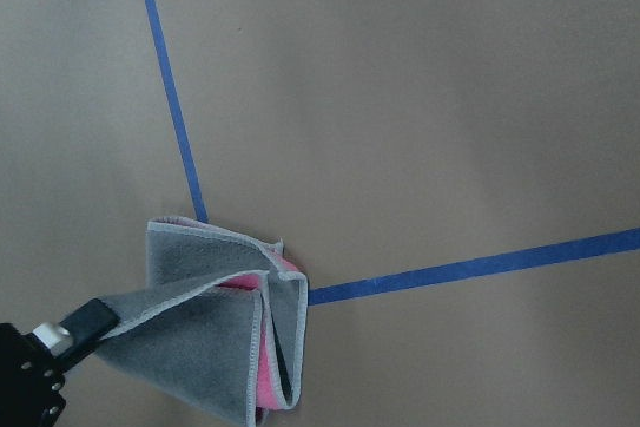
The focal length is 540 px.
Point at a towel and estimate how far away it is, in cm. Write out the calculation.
Pixel: (212, 332)
Edge pixels: (185, 401), (229, 231)
Apparent size = sqrt((229 - 185)**2 + (401 - 231)**2) = 176 px
Physical size ~ 12.7 cm
Depth = focal length * physical size / apparent size = 540 * 12.7 / 176 = 39.0 cm
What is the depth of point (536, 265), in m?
0.288
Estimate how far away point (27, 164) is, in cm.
49.5
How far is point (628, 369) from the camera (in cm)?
27.0
